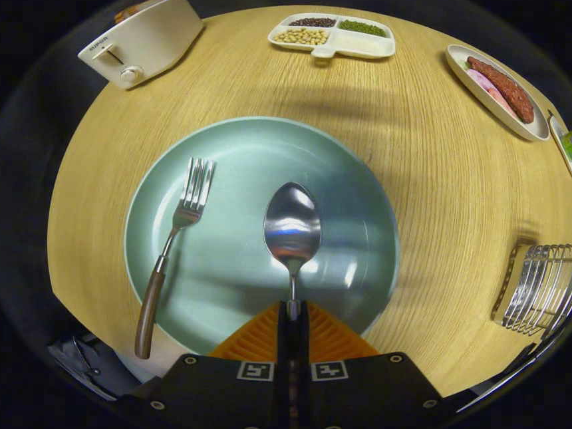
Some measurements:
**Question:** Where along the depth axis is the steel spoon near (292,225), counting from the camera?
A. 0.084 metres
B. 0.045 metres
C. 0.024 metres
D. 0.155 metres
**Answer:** D

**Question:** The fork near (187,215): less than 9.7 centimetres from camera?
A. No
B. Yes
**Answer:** A

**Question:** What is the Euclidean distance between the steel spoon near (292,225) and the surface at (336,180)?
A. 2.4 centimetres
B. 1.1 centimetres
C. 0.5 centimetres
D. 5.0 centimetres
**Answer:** D

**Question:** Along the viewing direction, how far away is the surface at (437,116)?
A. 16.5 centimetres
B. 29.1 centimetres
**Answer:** A

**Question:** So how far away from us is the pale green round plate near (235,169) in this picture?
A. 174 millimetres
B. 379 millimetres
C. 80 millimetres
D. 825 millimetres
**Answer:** A

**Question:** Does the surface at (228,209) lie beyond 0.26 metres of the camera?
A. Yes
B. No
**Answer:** B

